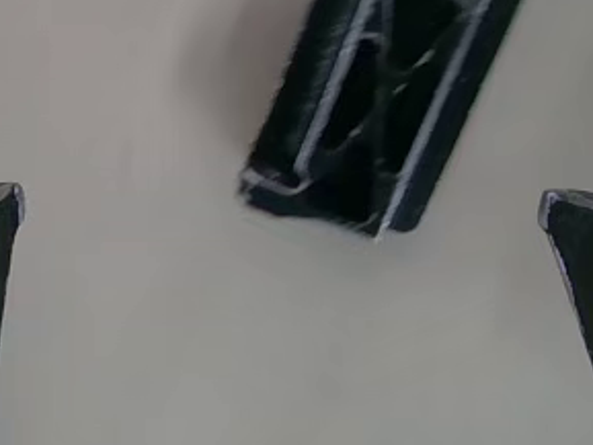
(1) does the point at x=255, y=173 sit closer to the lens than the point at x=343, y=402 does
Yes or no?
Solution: yes
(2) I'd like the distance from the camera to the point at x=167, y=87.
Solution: approx. 5.3 in
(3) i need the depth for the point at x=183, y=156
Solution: approx. 5.4 in
